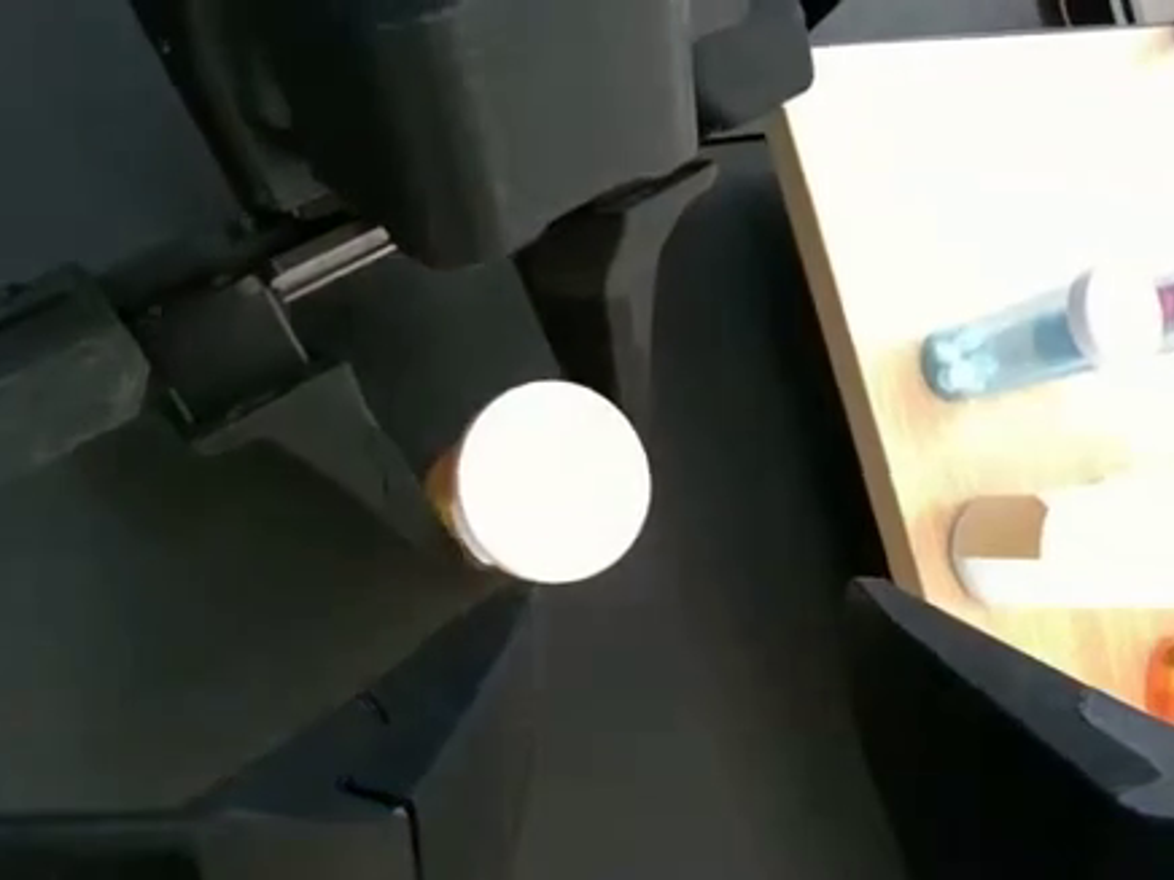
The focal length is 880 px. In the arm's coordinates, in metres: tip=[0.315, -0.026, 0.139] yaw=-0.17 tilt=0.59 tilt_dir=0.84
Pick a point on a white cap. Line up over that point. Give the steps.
White cap: at (550, 483)
Where the gripper would land: (490, 610)
Offset right in the picture ≈ 0.000 m
Offset up in the picture ≈ 0.028 m
Picture right, in the arm's axes = (cos(yaw), sin(yaw)) = (cos(-0.17), sin(-0.17)) = (0.986, -0.169)
Picture up, in the arm's axes = (-sin(yaw), cos(yaw)) = (0.169, 0.986)
Move = offset right × picture right + offset up × picture up = 0.000 × (0.986, -0.169) + 0.028 × (0.169, 0.986) = (0.005, 0.028) m
Target = tip + move = (0.315, -0.026) + (0.005, 0.028) = (0.320, 0.002) m
Length of the move = √(0.005² + 0.028²) = 0.028 m
Lined up before the move (within 0.02 m)? 0.028 ≥ 0.02, so no
